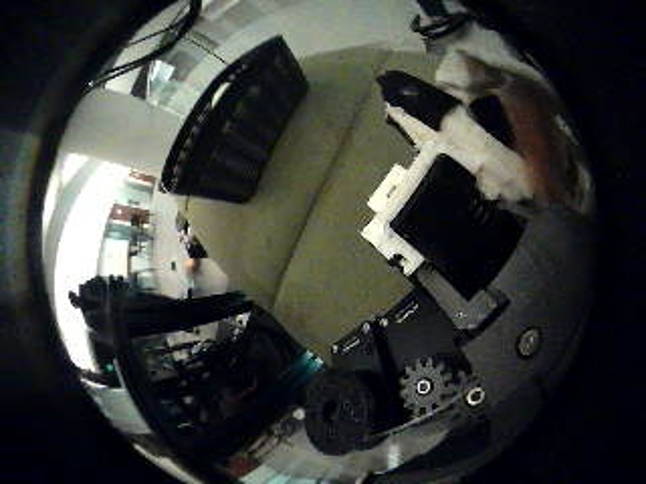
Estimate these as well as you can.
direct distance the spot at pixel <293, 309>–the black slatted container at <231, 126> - 30.4 cm.
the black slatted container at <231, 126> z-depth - 17.3 cm.
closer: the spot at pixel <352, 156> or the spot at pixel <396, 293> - The spot at pixel <396, 293>.
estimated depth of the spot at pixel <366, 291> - 18.5 cm.
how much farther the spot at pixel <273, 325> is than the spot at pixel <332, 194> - 16.5 cm.
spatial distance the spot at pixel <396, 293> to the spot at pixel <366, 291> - 3.8 cm.
